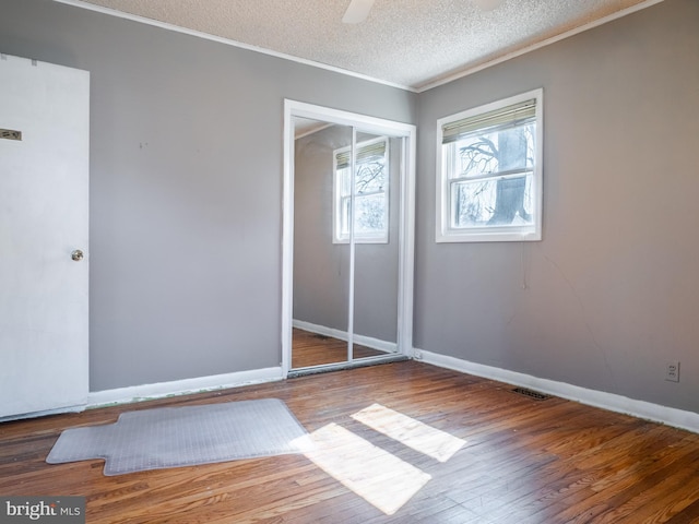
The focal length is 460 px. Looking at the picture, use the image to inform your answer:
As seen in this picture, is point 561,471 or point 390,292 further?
point 390,292

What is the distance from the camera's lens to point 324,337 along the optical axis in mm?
4059

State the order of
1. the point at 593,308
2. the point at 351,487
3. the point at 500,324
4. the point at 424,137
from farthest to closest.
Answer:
the point at 424,137 → the point at 500,324 → the point at 593,308 → the point at 351,487

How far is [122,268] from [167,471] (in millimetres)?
1453

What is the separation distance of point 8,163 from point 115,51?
0.98 m

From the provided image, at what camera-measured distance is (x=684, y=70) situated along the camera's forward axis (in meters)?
2.60

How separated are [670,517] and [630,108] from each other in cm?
228

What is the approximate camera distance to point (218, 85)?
3.29 metres

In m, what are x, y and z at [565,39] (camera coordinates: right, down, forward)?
(1.49, -1.54, 3.16)

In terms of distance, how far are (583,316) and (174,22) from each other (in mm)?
3375

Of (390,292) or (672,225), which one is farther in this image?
(390,292)

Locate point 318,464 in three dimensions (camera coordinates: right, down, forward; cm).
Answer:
(-15, 95, 213)

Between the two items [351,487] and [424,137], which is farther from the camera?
[424,137]

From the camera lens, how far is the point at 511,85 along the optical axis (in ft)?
11.5

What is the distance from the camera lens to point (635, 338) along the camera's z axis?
280 cm

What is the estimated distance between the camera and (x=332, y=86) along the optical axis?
12.5ft

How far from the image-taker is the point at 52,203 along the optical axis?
2641 mm

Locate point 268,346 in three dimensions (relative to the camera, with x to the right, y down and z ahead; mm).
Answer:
(-631, 656, 3537)

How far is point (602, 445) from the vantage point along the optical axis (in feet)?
7.75

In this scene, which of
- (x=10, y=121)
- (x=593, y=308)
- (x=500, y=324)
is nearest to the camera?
(x=10, y=121)

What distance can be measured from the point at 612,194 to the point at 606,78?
760 mm

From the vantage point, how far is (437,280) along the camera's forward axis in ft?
13.5

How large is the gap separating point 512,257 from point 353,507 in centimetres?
233
